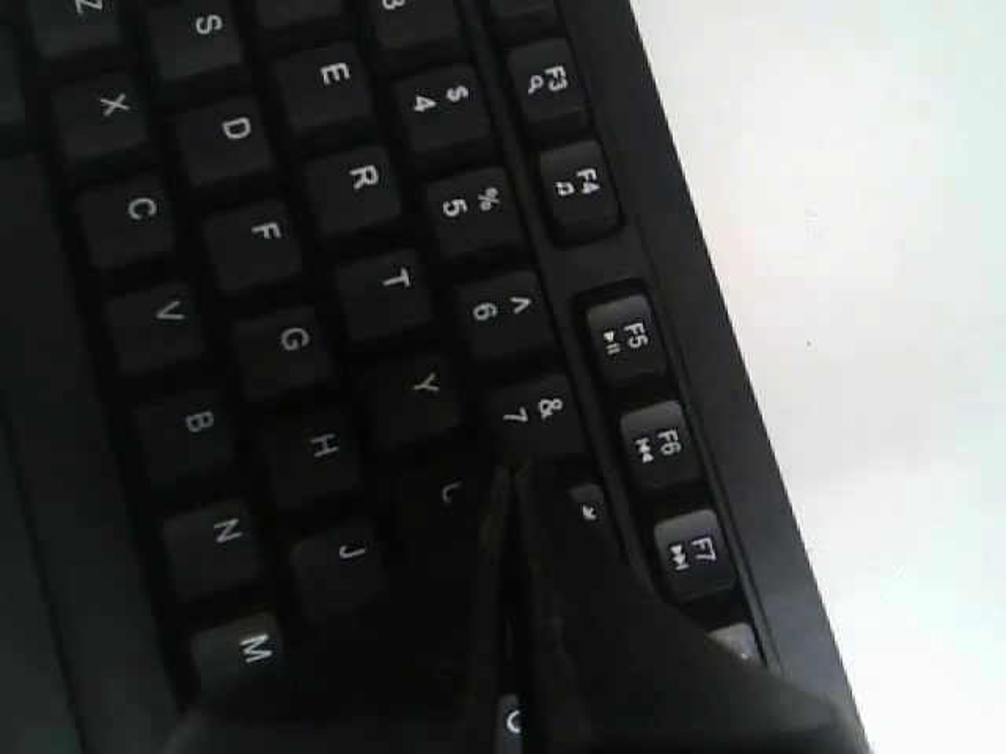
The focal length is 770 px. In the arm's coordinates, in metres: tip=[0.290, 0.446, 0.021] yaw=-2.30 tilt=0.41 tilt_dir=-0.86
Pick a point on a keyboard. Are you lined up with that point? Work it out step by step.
Keyboard: at (343, 226)
Spot straight below the gripper: (506, 549)
Offset right in the image ≈ -0.029 m
Offset up in the image ≈ 0.055 m
Image right, in the arm's axes = (cos(yaw), sin(yaw)) = (cos(-2.30), sin(-2.30)) = (-0.666, -0.746)
Image up, in the arm's axes = (-sin(yaw), cos(yaw)) = (0.746, -0.666)
Move = offset right * image right + offset up * image up = -0.029 * (-0.666, -0.746) + 0.055 * (0.746, -0.666) = (0.060, -0.015) m
Target = tip + move = (0.290, 0.446) + (0.060, -0.015) = (0.350, 0.431) m
Distance to move = sqrt(0.060^2 + (-0.015)^2) = 0.062 m
Lined up (within 0.02 m)? 0.062 >= 0.02, so no
